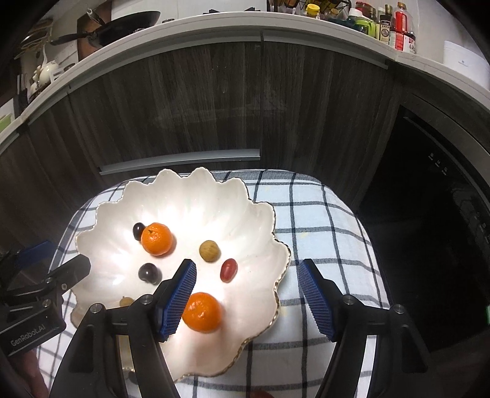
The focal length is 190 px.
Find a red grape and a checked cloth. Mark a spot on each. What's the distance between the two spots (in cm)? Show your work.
Red grape: pixel (229, 269), depth ~ 22.0 cm
Checked cloth: pixel (322, 220), depth ~ 28.5 cm
Offset in the image plane ~ 15.1 cm
Depth offset = 28.5 - 22.0 = 6.5 cm
Straight-line distance = sqrt(offset in the image plane**2 + depth offset**2) = sqrt(15.1**2 + 6.5**2) = 16.4 cm
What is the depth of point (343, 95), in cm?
38.8
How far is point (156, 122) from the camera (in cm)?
43.9
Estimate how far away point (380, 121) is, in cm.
42.7
